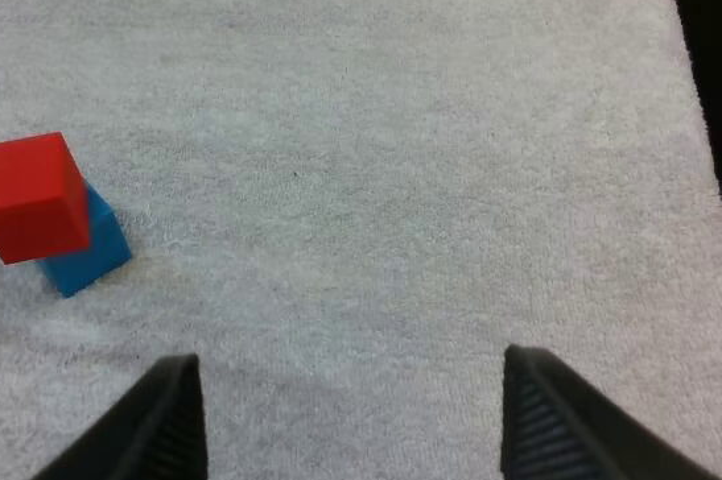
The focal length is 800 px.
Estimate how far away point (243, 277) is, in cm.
38.4
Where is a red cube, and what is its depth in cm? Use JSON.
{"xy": [28, 187], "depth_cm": 32.6}
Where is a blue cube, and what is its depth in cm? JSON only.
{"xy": [71, 270], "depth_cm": 37.1}
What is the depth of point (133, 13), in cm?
52.8
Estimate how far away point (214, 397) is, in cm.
34.3
